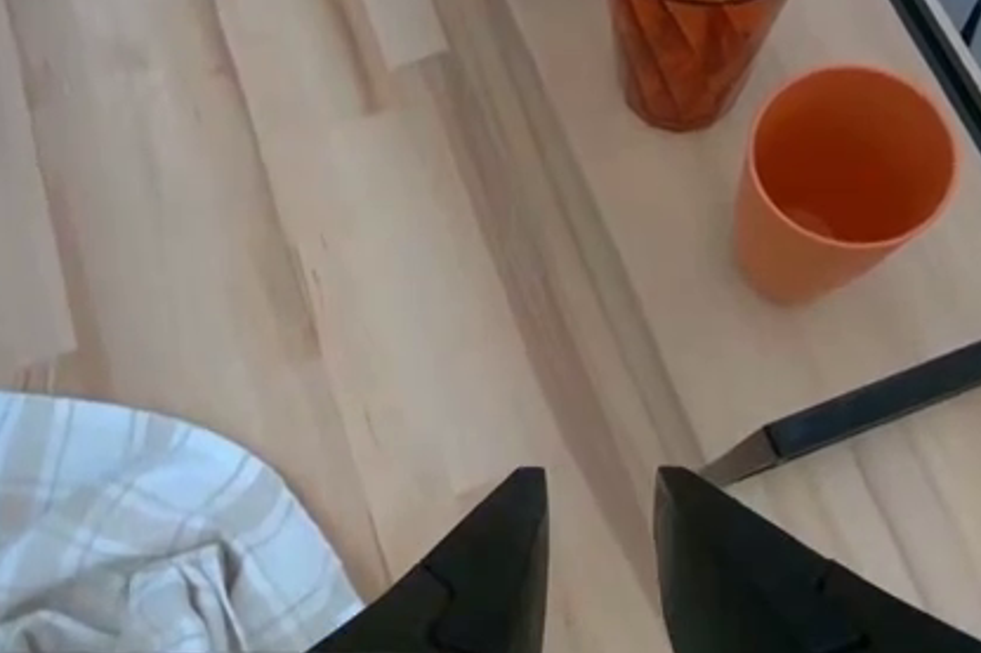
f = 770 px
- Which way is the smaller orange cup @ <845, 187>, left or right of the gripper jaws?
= right
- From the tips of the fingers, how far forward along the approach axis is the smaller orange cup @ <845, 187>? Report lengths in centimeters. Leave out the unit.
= 27.0
